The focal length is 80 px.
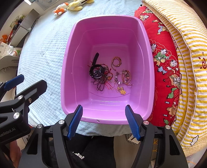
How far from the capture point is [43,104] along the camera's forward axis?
0.421m

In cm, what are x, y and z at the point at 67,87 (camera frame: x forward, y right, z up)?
(21.7, -10.8, 0.1)

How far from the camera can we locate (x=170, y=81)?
0.532ft

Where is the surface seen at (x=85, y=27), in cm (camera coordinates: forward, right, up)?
(24.5, -7.4, 24.7)

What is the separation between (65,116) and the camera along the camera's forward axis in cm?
39.5

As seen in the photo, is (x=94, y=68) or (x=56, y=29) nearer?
(x=94, y=68)

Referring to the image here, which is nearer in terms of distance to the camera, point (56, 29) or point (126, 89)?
point (126, 89)

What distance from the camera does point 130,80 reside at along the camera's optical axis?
1.159ft

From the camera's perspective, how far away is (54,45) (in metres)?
0.426

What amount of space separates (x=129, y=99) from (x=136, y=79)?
105 mm

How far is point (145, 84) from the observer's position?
0.661 ft

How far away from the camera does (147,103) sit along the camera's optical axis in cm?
18.2

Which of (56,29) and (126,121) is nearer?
(126,121)

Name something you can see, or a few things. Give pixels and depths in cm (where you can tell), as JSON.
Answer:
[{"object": "braided bracelet", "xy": [117, 61]}, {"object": "pink plastic tub", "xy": [67, 62], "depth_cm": 21.3}, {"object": "yellow charm", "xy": [123, 92], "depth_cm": 36.0}, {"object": "grey shelf", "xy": [24, 28]}, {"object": "black watch", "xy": [96, 71], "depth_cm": 32.3}]

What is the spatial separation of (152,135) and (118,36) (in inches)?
15.02

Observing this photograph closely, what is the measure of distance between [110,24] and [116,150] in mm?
1252

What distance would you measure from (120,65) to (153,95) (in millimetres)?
237

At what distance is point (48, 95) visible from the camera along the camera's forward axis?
1.364ft
